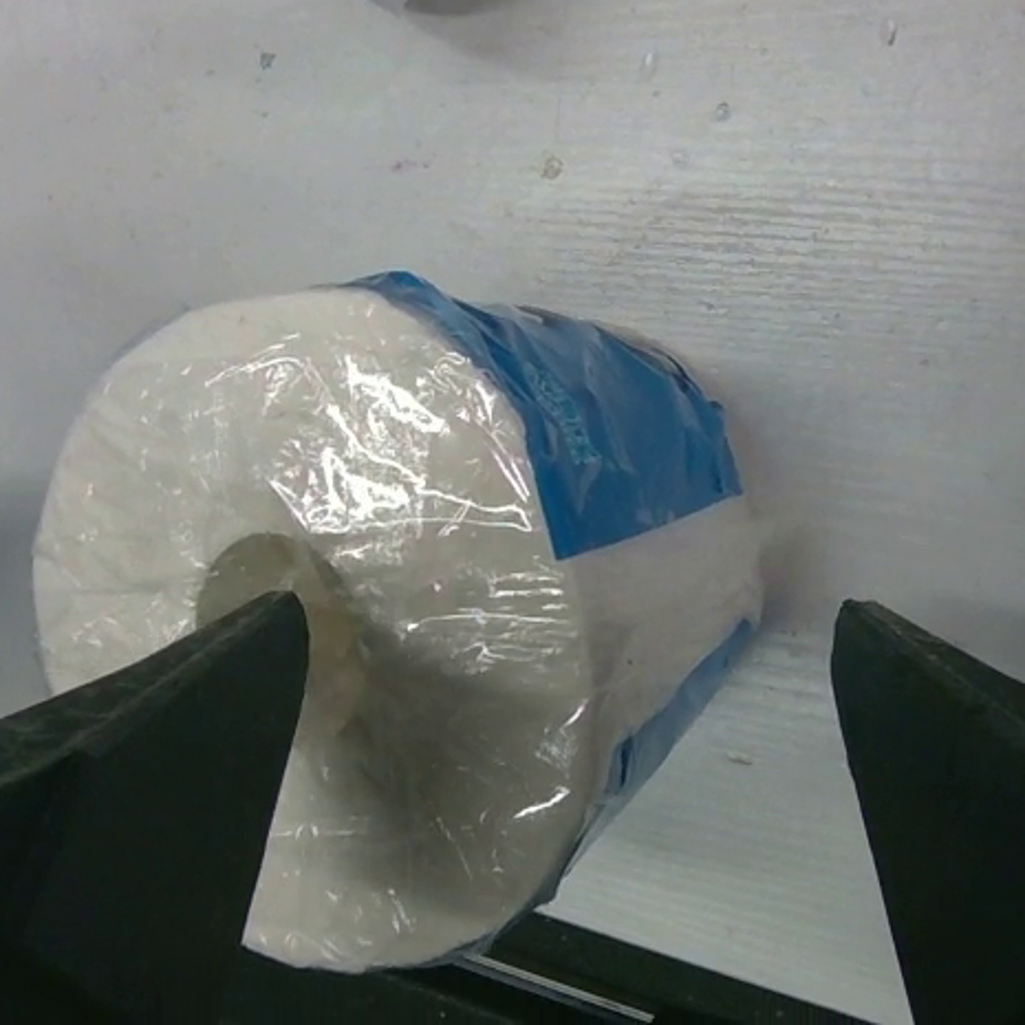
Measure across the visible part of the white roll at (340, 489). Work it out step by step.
Real size ~ 9.7 cm
Opposite edges: (202, 308), (597, 825)
Apparent size = sqrt((597 - 202)**2 + (825 - 308)**2) = 651 px
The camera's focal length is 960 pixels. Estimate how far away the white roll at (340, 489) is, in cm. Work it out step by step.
Depth = focal length * real size / apparent size = 960 * 9.7 / 651 = 14.3 cm
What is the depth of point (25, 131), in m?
0.301
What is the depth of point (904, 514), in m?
0.209
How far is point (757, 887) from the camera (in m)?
0.232
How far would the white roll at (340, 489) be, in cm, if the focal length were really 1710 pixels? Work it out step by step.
Depth = focal length * real size / apparent size = 1710 * 9.7 / 651 = 25.5 cm
